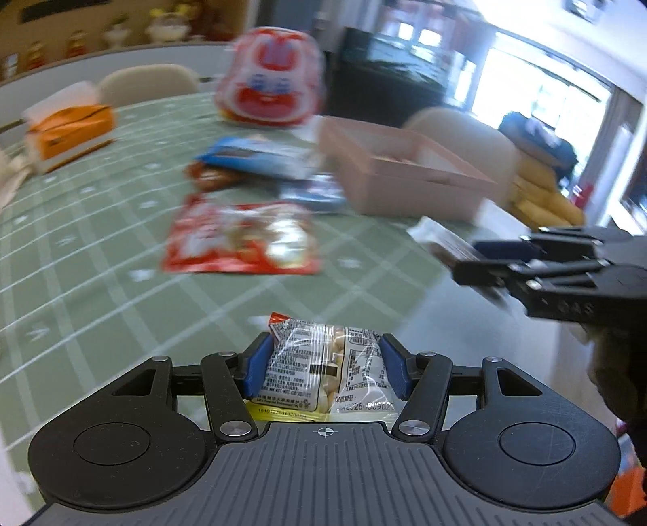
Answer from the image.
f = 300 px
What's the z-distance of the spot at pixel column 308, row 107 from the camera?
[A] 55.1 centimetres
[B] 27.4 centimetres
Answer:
A
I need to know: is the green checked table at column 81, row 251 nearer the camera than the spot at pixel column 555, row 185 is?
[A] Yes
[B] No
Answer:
A
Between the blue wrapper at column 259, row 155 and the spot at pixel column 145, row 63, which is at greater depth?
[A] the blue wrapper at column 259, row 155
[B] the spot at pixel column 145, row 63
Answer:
B
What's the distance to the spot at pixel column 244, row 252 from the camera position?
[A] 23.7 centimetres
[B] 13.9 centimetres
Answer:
A
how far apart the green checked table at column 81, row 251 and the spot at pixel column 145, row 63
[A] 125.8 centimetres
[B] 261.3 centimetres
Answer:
A
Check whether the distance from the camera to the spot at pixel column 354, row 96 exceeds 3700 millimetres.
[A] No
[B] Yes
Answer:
A
